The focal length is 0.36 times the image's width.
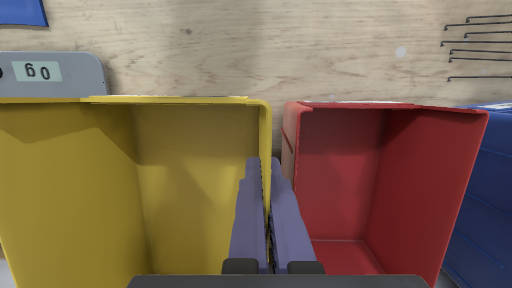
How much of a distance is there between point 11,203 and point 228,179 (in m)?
0.159

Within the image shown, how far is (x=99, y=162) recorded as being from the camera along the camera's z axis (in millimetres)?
176

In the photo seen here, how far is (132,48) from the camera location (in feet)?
0.867

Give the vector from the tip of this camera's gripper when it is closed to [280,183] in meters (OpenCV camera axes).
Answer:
(0.010, 0.006, -0.045)

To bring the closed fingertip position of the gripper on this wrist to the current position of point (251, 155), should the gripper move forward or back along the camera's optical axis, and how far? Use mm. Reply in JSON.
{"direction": "forward", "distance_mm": 56}

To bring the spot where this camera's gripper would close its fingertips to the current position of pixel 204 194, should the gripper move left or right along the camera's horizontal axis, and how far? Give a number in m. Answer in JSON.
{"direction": "left", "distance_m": 0.066}

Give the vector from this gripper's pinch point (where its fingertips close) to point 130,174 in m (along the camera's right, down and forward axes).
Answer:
(-0.141, 0.015, 0.050)

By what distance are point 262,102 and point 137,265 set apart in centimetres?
25.4

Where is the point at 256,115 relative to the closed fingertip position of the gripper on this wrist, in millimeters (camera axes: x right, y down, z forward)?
(-5, -48, 45)

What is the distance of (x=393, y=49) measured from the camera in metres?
0.258

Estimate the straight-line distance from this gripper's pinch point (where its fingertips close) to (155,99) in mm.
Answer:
96

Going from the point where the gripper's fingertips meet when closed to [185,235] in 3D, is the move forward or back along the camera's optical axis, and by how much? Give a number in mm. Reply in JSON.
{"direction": "forward", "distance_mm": 83}

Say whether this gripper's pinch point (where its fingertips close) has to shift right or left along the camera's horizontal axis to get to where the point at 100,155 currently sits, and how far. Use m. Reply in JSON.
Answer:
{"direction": "left", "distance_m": 0.142}

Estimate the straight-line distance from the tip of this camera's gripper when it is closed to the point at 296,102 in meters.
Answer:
0.118

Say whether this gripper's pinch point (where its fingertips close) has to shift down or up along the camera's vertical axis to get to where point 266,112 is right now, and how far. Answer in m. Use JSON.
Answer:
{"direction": "up", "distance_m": 0.033}

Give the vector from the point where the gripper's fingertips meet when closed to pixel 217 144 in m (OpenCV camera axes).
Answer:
(-0.048, -0.018, 0.054)

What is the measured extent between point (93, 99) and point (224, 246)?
209 millimetres

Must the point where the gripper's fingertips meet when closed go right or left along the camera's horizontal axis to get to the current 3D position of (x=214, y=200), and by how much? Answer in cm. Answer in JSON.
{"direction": "left", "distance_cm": 5.4}

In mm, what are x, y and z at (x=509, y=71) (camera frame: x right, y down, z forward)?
(331, -95, 262)

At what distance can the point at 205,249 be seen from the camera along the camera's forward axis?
25.4cm
